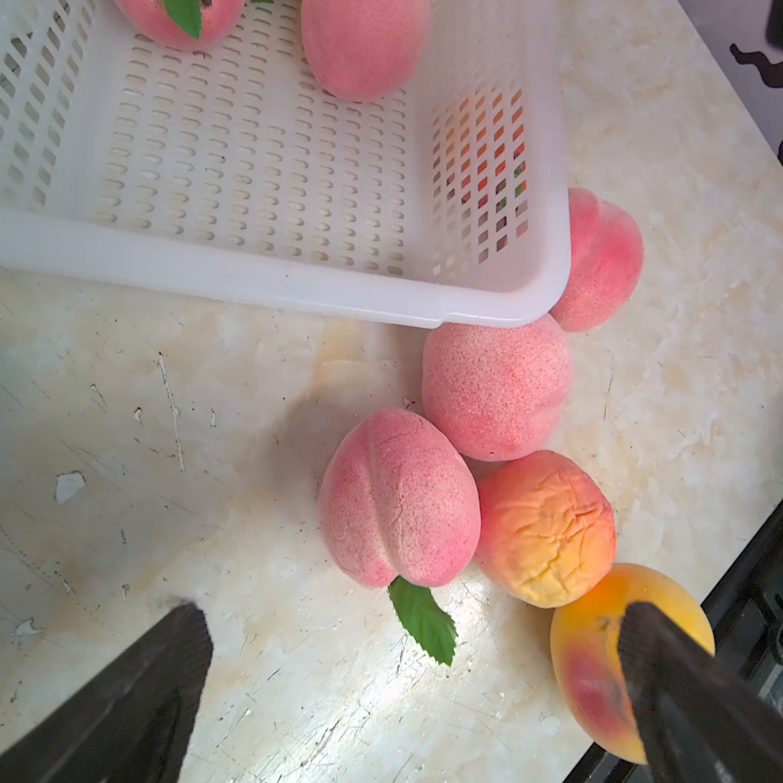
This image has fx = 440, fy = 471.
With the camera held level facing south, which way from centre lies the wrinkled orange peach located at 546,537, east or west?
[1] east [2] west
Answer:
2
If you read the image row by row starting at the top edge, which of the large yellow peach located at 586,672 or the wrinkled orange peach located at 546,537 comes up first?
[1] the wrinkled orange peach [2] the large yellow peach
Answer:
1
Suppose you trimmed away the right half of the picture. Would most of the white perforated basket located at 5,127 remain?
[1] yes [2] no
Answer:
1
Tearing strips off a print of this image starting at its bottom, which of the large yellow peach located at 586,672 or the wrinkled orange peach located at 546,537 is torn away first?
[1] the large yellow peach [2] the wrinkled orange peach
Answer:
1
